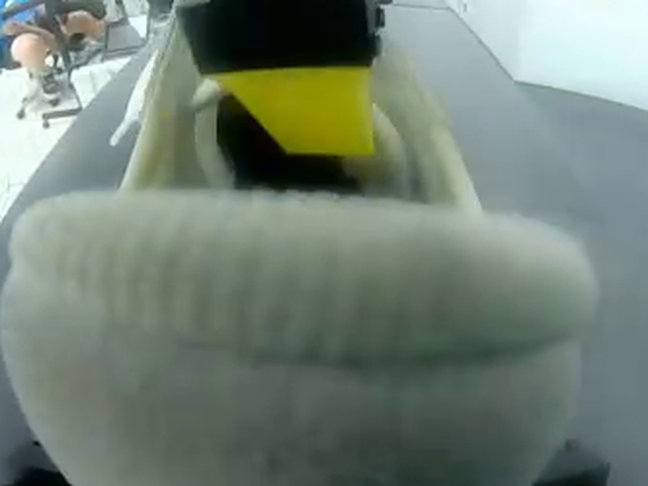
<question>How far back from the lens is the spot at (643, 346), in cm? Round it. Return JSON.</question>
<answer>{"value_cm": 14}</answer>
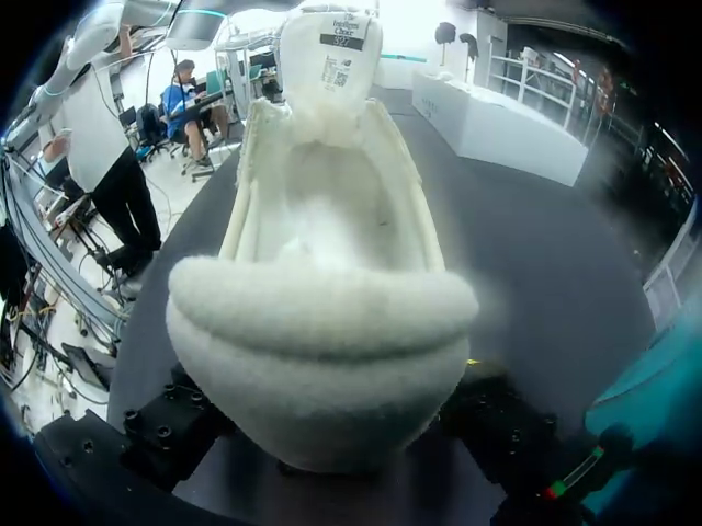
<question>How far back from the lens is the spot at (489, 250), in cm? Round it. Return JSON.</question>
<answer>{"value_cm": 17}</answer>
